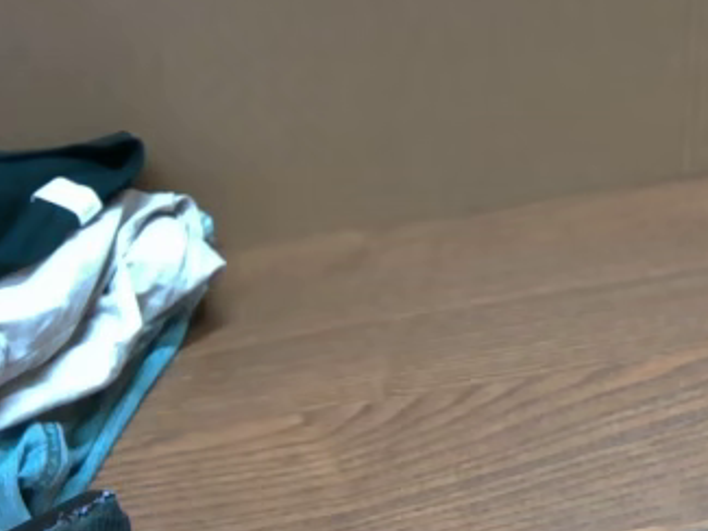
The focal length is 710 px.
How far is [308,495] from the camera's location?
1.164 feet

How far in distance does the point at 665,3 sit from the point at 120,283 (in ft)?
1.458

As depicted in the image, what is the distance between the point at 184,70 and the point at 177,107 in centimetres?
3.1

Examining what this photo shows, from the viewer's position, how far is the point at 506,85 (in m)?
0.564

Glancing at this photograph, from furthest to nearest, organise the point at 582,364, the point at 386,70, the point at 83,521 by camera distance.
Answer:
the point at 386,70, the point at 582,364, the point at 83,521

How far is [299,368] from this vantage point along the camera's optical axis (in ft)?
1.498

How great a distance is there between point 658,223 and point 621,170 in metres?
0.083

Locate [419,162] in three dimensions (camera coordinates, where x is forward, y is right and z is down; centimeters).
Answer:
(60.1, 5.7, -8.7)

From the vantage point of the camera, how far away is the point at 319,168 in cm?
60.7

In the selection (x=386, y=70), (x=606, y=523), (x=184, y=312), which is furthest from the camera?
(x=386, y=70)

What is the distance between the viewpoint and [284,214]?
0.630 metres

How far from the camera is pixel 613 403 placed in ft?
1.186

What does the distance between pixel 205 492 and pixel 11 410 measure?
3.89 inches

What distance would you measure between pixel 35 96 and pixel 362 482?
1.338 feet

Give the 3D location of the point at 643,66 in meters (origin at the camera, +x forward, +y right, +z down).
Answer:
(0.551, 0.236, -0.163)

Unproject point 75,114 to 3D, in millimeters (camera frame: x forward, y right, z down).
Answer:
(589, -210, -116)

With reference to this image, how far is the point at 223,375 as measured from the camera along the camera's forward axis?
471 millimetres

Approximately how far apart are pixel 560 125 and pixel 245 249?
293mm

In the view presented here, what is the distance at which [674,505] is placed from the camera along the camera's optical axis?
0.962 ft

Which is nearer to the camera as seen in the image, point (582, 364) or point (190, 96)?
point (582, 364)

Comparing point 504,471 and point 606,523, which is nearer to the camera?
point 606,523

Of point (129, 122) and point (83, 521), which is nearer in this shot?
point (83, 521)

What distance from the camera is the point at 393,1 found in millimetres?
534
